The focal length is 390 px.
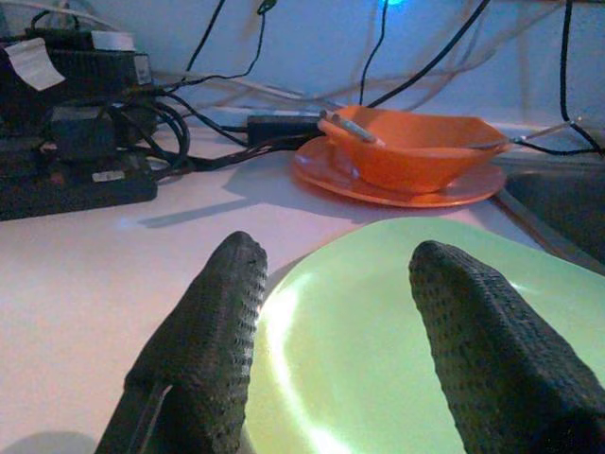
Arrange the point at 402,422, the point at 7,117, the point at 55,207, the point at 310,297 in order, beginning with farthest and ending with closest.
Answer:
1. the point at 7,117
2. the point at 55,207
3. the point at 310,297
4. the point at 402,422

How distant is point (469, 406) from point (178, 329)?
0.180 feet

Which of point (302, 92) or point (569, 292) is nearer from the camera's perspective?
point (569, 292)

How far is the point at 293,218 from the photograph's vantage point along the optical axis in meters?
0.326

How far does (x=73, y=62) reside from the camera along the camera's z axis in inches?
17.41

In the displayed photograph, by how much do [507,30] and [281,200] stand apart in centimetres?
40.6

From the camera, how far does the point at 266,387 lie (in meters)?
0.161

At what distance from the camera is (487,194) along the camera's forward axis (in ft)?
1.214

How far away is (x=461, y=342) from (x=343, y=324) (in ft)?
0.437

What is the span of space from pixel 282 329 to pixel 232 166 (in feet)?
0.896

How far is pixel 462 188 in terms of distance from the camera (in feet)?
1.275

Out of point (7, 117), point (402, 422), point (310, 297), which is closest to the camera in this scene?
point (402, 422)

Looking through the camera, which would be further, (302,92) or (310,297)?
(302,92)

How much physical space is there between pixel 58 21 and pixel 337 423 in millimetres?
611

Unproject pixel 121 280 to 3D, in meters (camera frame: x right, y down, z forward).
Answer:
(-0.116, 0.031, 0.241)

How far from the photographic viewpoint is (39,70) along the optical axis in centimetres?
41.7

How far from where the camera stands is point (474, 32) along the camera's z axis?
0.508 m

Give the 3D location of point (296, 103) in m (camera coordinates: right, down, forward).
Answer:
(-0.012, -0.184, 0.550)

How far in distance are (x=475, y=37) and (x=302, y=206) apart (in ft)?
1.225

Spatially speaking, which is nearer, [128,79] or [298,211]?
[298,211]

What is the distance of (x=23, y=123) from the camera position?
45.8 cm

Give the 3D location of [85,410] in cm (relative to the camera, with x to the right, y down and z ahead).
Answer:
(-9.3, 7.6, 16.2)

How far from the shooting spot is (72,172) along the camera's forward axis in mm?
324
